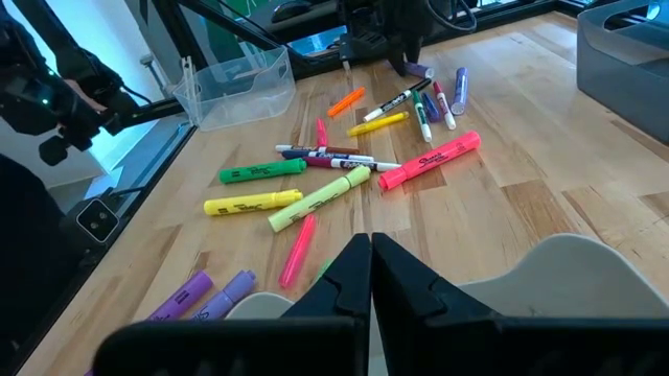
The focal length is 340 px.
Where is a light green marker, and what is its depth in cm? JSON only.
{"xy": [296, 212], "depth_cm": 35.2}
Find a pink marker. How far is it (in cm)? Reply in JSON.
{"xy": [298, 252], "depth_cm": 31.0}
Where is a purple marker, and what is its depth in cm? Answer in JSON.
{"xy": [220, 304], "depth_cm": 27.7}
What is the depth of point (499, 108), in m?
0.426
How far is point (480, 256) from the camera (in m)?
0.263
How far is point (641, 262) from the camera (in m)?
0.225
